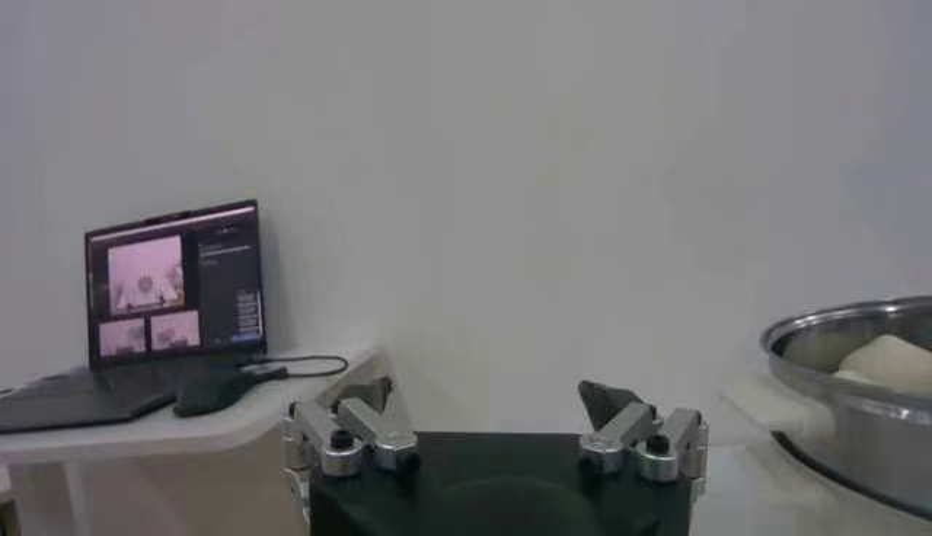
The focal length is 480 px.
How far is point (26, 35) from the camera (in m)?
0.92
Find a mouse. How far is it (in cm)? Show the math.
Location: (211, 389)
Endpoints: (177, 402), (257, 376)
Size in the image = √((257 - 177)² + (402 - 376)²) = 84 px
True size ≈ 9.8 cm
Depth = focal length · true size / size in the image = 480 · 9.8 / 84 = 56.0 cm
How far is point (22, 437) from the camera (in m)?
0.53
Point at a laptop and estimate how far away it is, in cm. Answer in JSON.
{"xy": [176, 309], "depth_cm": 82.5}
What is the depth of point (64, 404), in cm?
62.1
